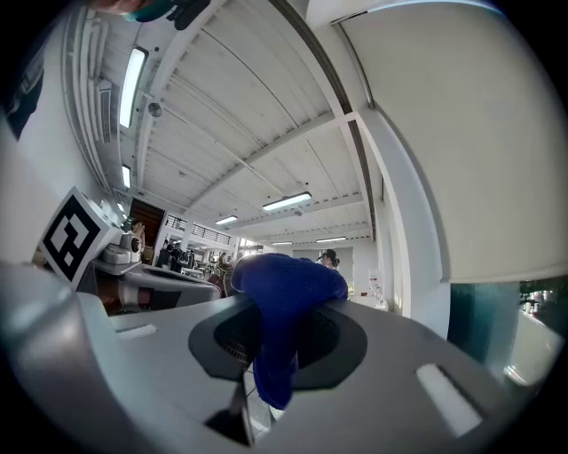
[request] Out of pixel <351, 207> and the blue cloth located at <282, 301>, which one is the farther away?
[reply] I'd go with pixel <351, 207>.
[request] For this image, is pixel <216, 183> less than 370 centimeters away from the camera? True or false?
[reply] true
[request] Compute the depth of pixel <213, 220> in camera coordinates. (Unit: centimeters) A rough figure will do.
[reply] Estimated at 458 centimeters.
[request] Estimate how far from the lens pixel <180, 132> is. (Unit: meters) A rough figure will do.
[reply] About 1.51 meters.
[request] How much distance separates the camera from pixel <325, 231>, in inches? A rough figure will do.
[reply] That's 190 inches.
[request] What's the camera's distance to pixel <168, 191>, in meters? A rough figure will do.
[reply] I'd say 3.07 meters.
